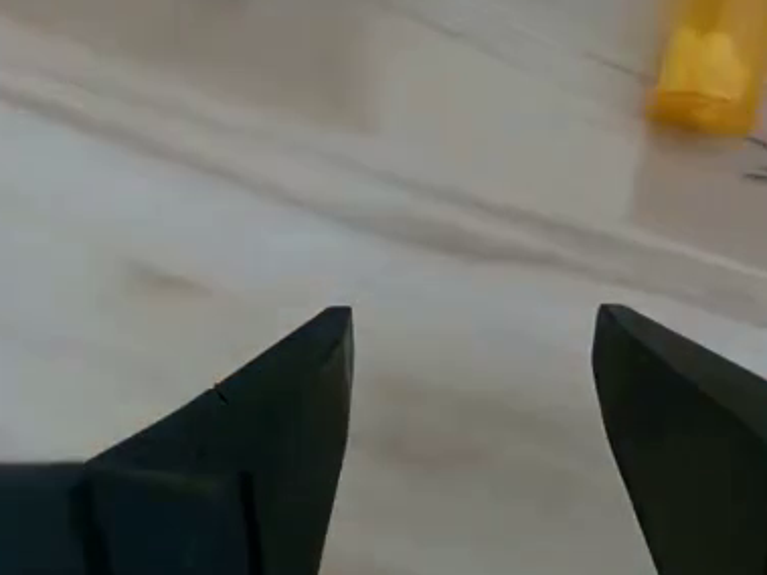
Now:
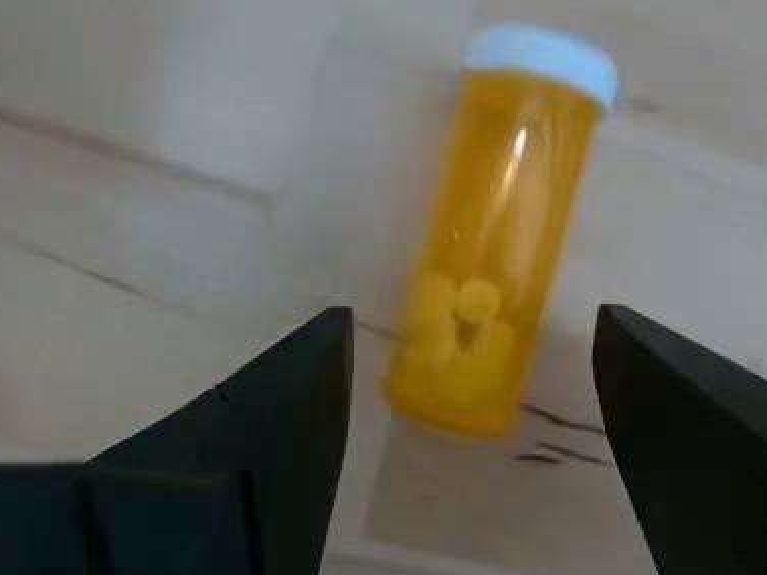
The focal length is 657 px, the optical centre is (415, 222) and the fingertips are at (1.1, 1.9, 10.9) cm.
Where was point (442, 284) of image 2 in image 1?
[686, 34]
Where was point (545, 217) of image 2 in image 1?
out of view
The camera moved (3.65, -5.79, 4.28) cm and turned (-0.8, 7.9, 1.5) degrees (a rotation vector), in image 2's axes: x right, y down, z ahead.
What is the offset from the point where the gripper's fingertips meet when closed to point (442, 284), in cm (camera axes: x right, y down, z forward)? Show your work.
In image 1: (686, 34)
Lens distortion: small
Corrected for the turn = (686, 34) rotated by (0.8, -7.9, -1.5) degrees = (581, 27)
Parallax in y = 27 - 284 = -257 px
Pixels from centre = 27 - 222 = -195 px
Depth = (focal length * move down - pixels from centre * move ahead) / parallax = (657 * (-5.79) - (-195) * 4.28) / (-257) = (-3804.03 - (-834.6)) / (-257) = -2969.43 / (-257) = 11.6 cm
Right of the camera = (x - centre x) * depth / focal length = (442 - 415) * 11.6 / 657 = 0.5 cm
Down from the camera = (y - centre y) * depth / focal length = (284 - 222) * 11.6 / 657 = 1.1 cm
From the fingertips = (right, down, depth) - fingertips = (0.5, 1.1, 11.6) - (1.1, 1.9, 10.9) = (-0.6, -0.8, 0.7) cm
Would the fingertips close on that exact spot? maybe
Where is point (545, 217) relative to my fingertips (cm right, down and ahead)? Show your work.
In image 1: out of view, so can't triangulate
Depth ~ 11.1 cm
Right of the camera = (x - centre x) * depth / focal length = (545 - 415) * 11.1 / 657 = 2.2 cm
Down from the camera = (y - centre y) * depth / focal length = (217 - 222) * 11.1 / 657 = -0.1 cm
From the fingertips = (right, down, depth) - fingertips = (2.2, -0.1, 11.1) - (1.1, 1.9, 10.9) = (1.1, -2.0, 0.2) cm
Would the fingertips close on that exact spot? maybe
